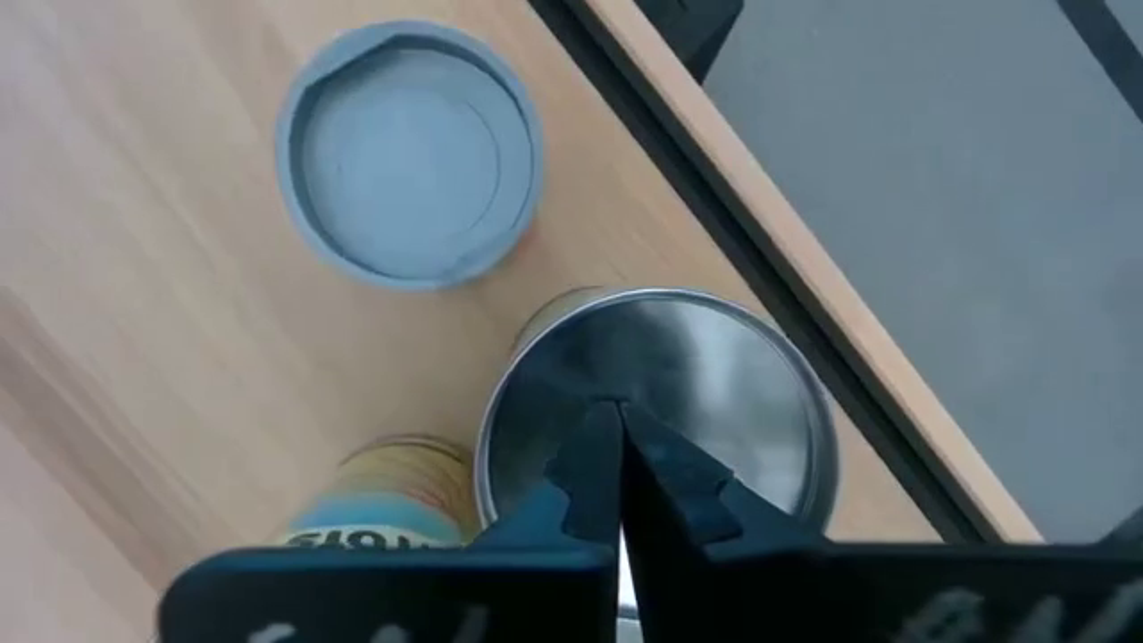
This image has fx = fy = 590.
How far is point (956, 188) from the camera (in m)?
1.02
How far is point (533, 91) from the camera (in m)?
0.20
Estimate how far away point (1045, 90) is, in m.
1.02
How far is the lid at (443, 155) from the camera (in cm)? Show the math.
Actual size ≈ 6.2 cm
Edges: (277, 155), (540, 155)
Size in pixels = 540 − 277 = 263 px
Depth = focal length × actual size ÷ size in pixels = 590 × 6.2 ÷ 263 = 13.9 cm
